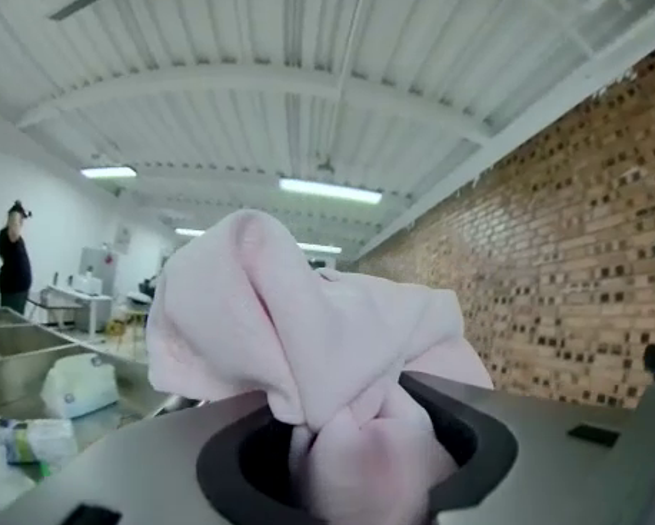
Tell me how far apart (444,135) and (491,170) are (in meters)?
0.635

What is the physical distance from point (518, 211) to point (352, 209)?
2925 millimetres

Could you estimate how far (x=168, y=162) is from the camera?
9.189 ft

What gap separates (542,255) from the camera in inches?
35.63

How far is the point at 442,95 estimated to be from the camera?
1.317 meters

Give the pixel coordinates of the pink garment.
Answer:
[309, 334]

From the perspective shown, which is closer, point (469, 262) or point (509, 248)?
point (509, 248)

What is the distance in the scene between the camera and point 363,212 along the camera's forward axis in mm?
3930

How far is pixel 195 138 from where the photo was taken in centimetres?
226.2

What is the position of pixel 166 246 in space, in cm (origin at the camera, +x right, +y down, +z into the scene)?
(-437.4, -43.5, 526.0)

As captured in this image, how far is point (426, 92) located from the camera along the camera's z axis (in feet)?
4.382

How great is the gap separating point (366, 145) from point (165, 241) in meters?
5.730

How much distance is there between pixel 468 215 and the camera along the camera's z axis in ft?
5.462

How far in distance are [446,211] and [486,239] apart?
716 millimetres

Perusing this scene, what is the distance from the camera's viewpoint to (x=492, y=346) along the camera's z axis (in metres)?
1.197

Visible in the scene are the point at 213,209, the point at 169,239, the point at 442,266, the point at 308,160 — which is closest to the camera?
the point at 442,266

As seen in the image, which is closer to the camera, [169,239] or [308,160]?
[308,160]

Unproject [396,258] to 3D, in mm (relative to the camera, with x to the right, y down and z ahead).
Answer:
(1087, -71, 3259)
